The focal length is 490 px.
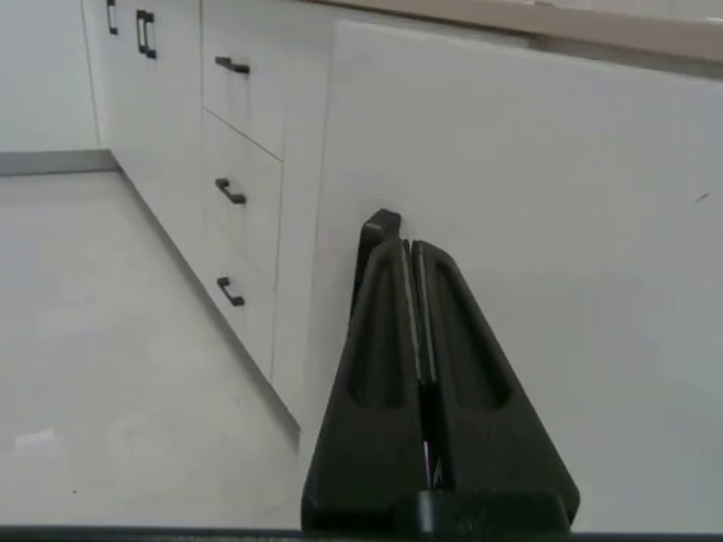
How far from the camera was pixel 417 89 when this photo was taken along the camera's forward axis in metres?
0.44

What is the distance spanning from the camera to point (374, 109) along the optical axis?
0.51m

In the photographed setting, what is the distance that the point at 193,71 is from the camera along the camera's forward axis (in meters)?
1.05

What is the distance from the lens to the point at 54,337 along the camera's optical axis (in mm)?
1222

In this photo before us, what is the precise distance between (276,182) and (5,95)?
5.971 ft

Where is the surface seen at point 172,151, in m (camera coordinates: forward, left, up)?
(1.280, 0.482, 0.306)

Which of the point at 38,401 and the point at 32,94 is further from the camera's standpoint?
the point at 32,94

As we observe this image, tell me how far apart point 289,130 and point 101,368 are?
0.78 meters

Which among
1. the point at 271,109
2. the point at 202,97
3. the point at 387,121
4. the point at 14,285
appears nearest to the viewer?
the point at 387,121

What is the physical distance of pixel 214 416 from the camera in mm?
1052

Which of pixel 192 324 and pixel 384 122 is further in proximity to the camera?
pixel 192 324

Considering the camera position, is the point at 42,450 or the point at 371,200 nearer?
the point at 371,200

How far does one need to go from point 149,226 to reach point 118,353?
0.77m

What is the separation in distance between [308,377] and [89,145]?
193.8cm

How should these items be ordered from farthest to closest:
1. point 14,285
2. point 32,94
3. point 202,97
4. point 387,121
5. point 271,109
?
point 32,94 > point 14,285 > point 202,97 > point 271,109 > point 387,121

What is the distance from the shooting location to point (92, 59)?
79.92 inches

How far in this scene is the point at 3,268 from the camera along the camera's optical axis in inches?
58.11

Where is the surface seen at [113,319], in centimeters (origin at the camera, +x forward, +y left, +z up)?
(132.0, 65.1, -13.0)

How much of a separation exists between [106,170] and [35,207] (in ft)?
1.49

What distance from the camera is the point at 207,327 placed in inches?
52.55

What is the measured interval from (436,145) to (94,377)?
1017 mm

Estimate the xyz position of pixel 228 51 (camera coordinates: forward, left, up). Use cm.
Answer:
(87.2, 23.2, 38.4)

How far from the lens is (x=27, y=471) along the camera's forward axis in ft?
2.90
